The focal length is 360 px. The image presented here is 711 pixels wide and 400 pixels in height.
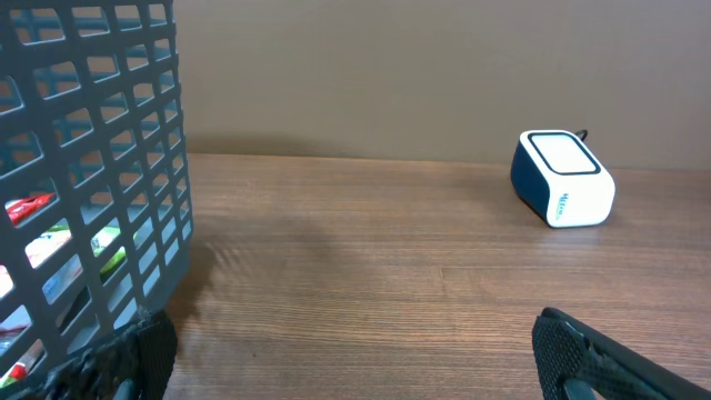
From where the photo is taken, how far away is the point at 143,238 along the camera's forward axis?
25.1 centimetres

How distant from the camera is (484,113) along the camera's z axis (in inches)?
22.98

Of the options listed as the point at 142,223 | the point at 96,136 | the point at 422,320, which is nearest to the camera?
the point at 96,136

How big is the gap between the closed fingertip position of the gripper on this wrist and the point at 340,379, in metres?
0.20

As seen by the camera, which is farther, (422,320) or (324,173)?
(324,173)

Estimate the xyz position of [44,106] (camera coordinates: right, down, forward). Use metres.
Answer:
(-0.128, -0.039, 0.147)

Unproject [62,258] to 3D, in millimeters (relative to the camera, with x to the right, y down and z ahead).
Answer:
(-135, 26, 164)

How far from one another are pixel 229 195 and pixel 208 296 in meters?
0.20

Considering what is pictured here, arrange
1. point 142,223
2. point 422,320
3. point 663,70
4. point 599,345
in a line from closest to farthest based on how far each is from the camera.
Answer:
1. point 599,345
2. point 142,223
3. point 422,320
4. point 663,70

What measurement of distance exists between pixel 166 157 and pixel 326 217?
0.23 meters

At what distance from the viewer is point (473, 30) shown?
52.0 centimetres

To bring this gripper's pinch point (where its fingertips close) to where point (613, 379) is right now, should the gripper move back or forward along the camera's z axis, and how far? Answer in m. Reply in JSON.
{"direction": "back", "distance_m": 0.028}

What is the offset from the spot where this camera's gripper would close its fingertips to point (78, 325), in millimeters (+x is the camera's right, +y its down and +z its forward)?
(-142, 30, 88)

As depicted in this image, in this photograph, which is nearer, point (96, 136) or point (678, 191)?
point (96, 136)

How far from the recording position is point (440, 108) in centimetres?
58.3

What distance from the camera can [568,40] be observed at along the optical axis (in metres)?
0.52

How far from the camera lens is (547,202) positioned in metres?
0.44

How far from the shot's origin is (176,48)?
9.87 inches

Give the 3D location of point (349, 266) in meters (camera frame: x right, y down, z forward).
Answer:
(-0.007, 0.069, 0.381)

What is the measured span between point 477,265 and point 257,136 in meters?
0.42

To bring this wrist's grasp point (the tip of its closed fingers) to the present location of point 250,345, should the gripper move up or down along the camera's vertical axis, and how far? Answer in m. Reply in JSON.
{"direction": "down", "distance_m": 0.083}

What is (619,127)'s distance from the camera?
585 mm

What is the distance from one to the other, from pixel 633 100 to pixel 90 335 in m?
0.73

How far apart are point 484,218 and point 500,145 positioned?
0.20 m

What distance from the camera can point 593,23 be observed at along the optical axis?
20.00 inches

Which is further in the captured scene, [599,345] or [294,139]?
[294,139]
